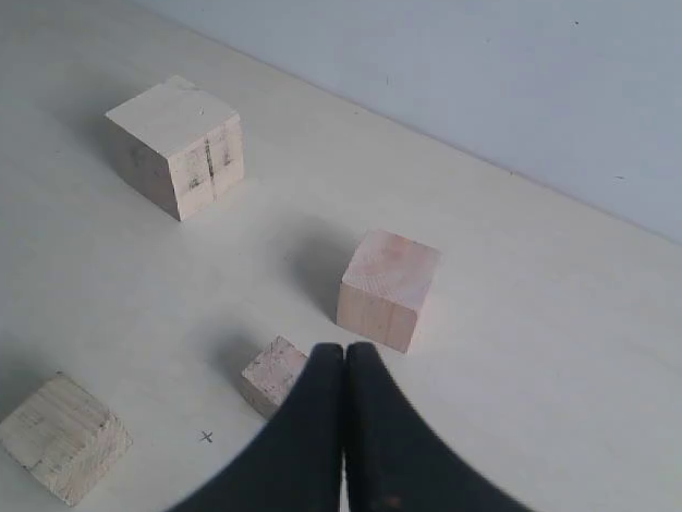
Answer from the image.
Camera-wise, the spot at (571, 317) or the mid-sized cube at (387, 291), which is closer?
mid-sized cube at (387, 291)
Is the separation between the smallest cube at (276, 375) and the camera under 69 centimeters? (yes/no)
Yes
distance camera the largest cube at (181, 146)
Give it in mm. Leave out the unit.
432
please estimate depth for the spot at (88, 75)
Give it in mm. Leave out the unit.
593
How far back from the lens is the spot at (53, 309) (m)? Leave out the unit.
0.421
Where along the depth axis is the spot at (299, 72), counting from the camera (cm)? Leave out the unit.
62.3
